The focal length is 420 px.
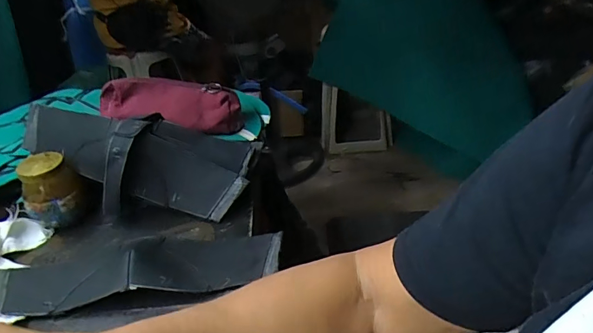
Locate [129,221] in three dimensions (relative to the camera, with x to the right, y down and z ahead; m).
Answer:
(-0.226, 0.074, 0.570)

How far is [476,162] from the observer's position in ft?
5.880

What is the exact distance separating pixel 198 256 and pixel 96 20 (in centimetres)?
180.1

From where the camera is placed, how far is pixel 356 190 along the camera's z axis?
1800 millimetres

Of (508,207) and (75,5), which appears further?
(75,5)

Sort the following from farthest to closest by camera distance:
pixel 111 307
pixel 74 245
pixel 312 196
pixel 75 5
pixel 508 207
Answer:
pixel 75 5
pixel 312 196
pixel 74 245
pixel 111 307
pixel 508 207

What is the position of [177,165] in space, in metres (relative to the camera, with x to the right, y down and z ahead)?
(-0.159, -0.002, 0.563)

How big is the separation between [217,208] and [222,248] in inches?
2.64

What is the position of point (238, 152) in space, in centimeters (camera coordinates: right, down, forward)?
(-8.3, -2.0, 60.6)

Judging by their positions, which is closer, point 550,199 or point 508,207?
point 550,199

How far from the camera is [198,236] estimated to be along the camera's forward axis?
0.541 metres

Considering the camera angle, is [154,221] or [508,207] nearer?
[508,207]

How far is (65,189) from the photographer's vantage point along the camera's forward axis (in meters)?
0.561

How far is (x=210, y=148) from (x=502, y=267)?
434 millimetres

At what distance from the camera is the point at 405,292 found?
29.5 centimetres

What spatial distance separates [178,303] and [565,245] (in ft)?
1.232

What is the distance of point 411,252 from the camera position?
0.954ft

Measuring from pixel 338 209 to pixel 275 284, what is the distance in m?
1.497

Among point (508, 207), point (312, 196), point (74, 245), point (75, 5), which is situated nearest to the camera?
point (508, 207)

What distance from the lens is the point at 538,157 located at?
223 mm

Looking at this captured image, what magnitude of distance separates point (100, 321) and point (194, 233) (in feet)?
0.478

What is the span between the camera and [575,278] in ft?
0.637

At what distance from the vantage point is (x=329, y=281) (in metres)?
0.325
